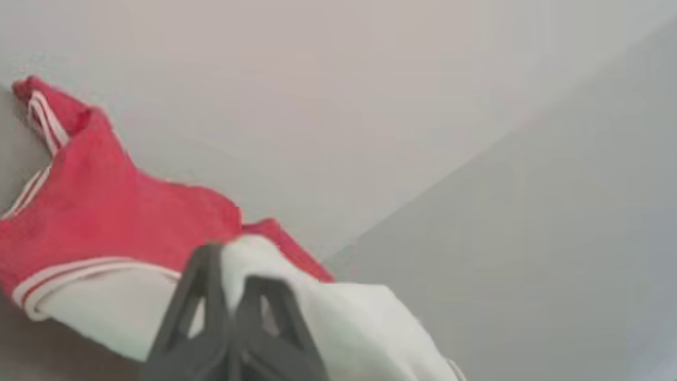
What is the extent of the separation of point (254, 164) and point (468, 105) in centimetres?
24.1

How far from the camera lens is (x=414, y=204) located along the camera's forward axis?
74.5cm

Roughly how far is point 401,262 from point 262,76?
325 millimetres

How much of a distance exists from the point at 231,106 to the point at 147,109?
84 mm

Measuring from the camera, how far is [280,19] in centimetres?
52.8

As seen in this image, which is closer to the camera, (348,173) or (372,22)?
(372,22)

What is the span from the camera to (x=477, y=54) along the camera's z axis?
2.021ft

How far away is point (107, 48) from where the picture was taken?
49.2cm

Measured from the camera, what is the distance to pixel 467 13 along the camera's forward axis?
0.58 metres

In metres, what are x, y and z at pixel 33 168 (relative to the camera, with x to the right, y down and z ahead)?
(-0.163, -0.012, 0.293)

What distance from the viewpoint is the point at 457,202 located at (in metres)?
0.75

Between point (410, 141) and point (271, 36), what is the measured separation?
215mm

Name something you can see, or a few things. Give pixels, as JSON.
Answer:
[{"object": "garment", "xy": [99, 207]}]

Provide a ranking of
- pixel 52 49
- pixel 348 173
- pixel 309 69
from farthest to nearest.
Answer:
pixel 348 173
pixel 309 69
pixel 52 49

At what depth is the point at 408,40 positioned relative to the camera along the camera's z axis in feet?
1.91

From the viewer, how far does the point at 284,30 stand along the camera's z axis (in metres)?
0.54

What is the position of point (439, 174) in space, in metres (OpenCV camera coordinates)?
(0.117, -0.021, 0.724)
